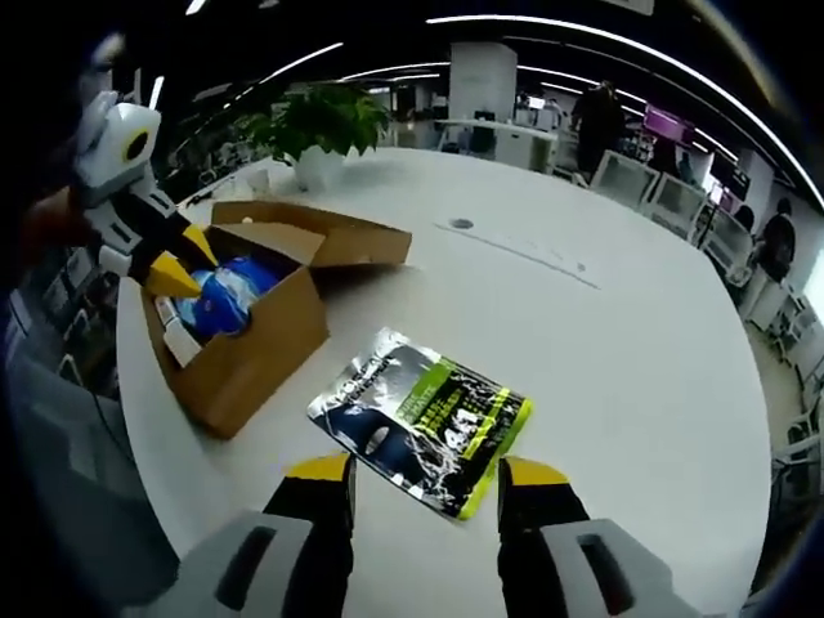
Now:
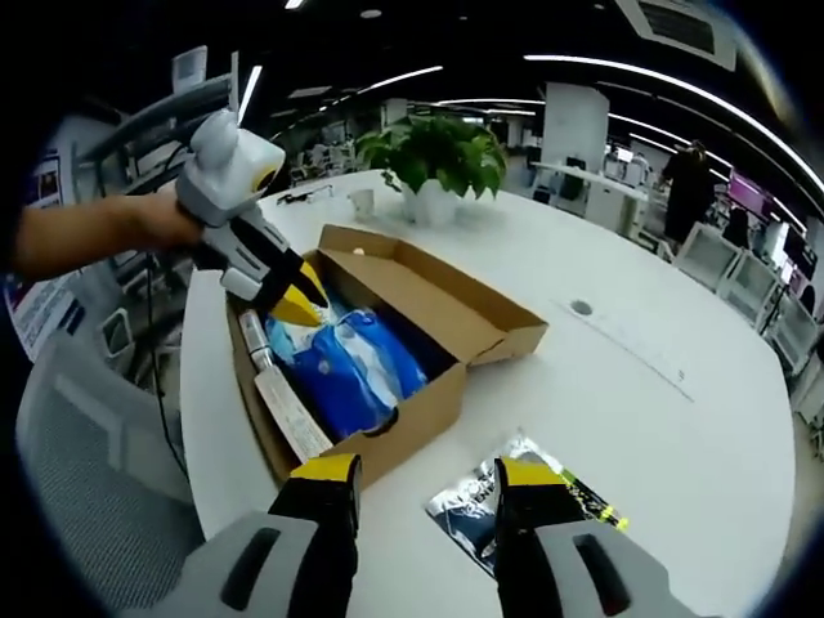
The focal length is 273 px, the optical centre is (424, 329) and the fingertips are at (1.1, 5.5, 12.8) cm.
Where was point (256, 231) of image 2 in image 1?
[141, 200]
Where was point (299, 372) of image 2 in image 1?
[197, 323]
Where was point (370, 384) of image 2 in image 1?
[239, 304]
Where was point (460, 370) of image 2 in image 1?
[303, 271]
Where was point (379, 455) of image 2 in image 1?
[251, 362]
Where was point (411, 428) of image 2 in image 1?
[275, 334]
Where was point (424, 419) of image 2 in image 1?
[287, 328]
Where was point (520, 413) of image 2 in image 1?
[394, 316]
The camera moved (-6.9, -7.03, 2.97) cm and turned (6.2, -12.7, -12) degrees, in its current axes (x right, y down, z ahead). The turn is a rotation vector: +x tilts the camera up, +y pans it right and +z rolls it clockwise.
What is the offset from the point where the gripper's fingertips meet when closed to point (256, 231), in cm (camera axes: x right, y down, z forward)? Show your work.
Same point in image 1: (141, 200)
Lens distortion: too large to triangulate
Depth by eye ≈ 19.6 cm
Right of the camera ≈ -14.8 cm
Down from the camera ≈ -8.7 cm
From the fingertips = (right, down, depth) - fingertips = (-14.8, -8.7, 19.6) - (1.1, 5.5, 12.8) = (-15.9, -14.2, 6.8) cm
Between the fingers? no
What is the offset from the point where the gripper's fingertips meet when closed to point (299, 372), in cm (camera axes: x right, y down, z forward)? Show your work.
Same point in image 1: (197, 323)
Lens distortion: too large to triangulate
Depth by eye ≈ 24.3 cm
Right of the camera ≈ -12.2 cm
Down from the camera ≈ 4.2 cm
From the fingertips = (right, down, depth) - fingertips = (-12.2, 4.2, 24.3) - (1.1, 5.5, 12.8) = (-13.3, -1.3, 11.5) cm
Between the fingers? no
